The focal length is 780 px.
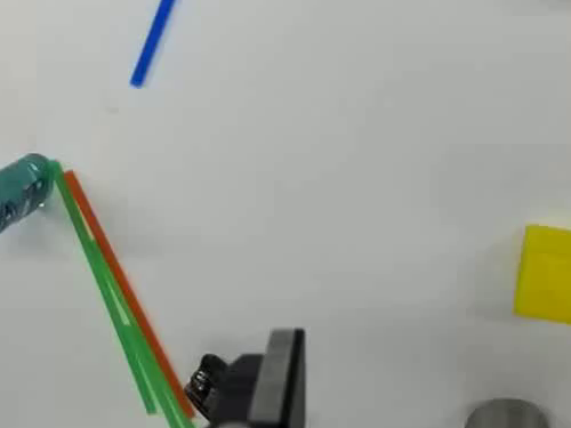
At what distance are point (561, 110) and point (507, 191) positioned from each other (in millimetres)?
68

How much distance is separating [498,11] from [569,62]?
0.057 metres

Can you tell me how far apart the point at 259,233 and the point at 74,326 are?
22.1 centimetres

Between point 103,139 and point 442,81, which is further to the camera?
point 103,139

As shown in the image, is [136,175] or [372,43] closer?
[372,43]

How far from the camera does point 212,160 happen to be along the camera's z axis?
622 mm

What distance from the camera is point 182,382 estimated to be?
0.723m

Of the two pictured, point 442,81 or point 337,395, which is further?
point 337,395

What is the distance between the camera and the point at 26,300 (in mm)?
740

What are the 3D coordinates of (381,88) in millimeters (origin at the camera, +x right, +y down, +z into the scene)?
(69, -88, 558)

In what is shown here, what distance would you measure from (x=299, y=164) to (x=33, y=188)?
22.6cm

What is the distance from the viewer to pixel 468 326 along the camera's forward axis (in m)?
0.603

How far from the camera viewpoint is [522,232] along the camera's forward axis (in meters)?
0.562

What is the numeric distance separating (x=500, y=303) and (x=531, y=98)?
0.158 meters

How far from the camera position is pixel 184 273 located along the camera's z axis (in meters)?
0.672

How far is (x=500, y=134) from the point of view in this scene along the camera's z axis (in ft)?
1.778

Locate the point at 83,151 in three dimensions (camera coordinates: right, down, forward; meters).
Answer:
(-0.163, -0.050, 0.657)

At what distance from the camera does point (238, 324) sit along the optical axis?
675 millimetres

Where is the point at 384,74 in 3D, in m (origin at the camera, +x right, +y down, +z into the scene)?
(0.070, -0.097, 0.554)

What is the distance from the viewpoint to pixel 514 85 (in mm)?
528

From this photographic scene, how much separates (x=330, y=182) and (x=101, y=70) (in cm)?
19.7
